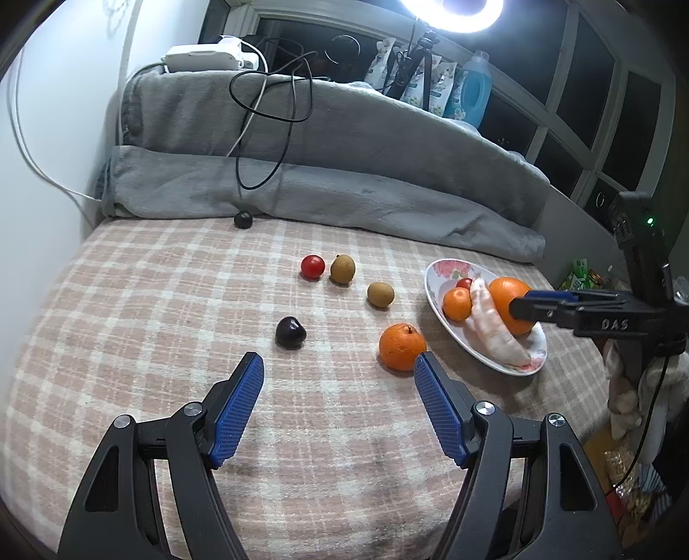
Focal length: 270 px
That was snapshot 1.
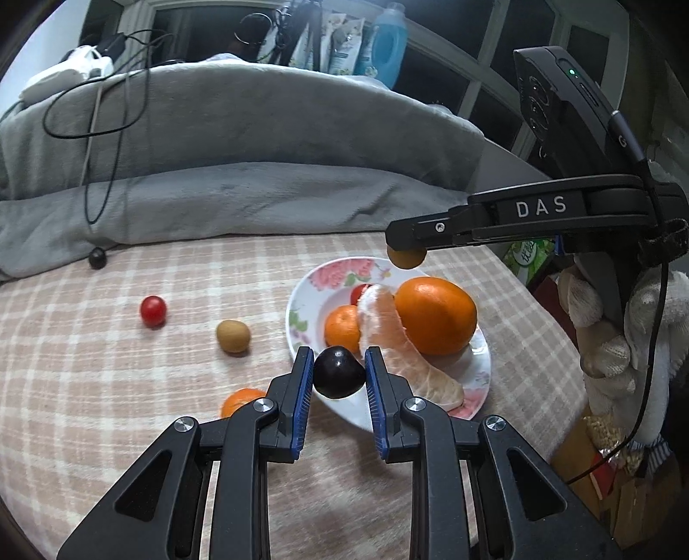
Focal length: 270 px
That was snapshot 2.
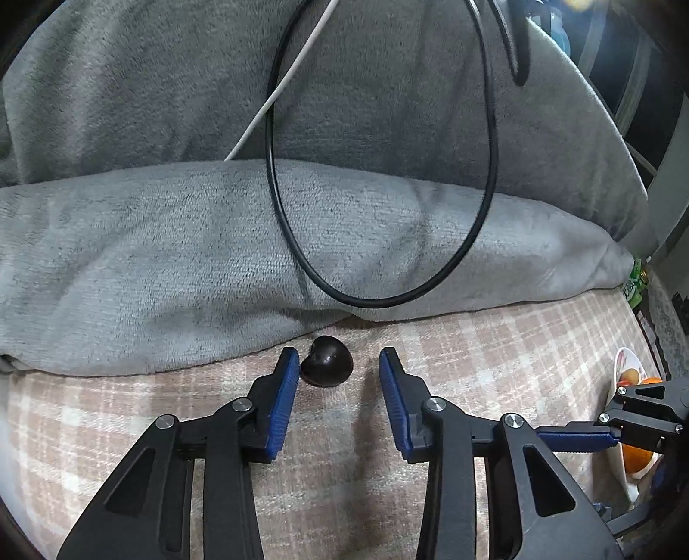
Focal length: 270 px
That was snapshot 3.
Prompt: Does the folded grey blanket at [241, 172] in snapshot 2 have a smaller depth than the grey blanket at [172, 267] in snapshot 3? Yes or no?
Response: no

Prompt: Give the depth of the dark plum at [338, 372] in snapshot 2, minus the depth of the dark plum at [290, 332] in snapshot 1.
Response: -3.6 inches

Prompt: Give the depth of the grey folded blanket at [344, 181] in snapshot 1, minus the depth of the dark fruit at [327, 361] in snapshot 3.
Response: 9.2 inches

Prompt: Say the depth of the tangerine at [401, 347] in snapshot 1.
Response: around 7.8 inches

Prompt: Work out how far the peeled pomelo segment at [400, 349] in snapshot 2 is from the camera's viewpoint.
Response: around 6.8 inches

